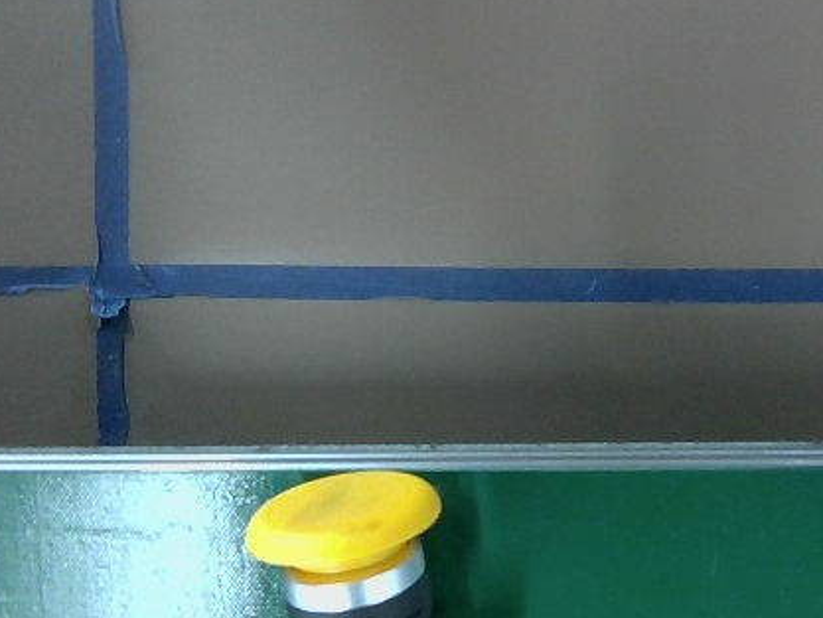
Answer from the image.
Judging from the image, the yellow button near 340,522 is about 4 cm long.
